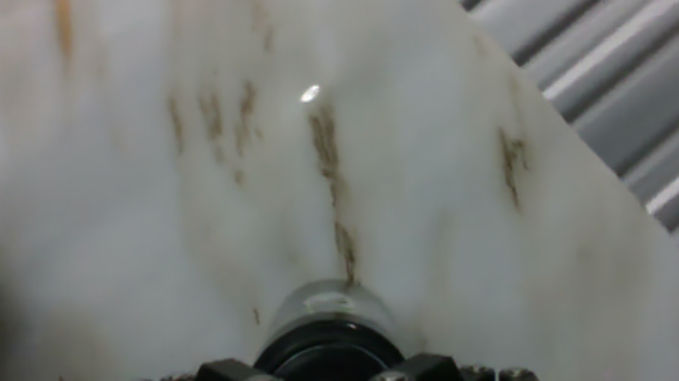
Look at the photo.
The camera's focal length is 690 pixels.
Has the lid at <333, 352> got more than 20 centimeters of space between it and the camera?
Yes.
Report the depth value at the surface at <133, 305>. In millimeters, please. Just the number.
357
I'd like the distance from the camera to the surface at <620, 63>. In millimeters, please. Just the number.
361
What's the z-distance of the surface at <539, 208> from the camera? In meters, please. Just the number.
0.359
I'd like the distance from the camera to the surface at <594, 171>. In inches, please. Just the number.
14.2
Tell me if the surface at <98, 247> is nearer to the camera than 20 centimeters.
No.
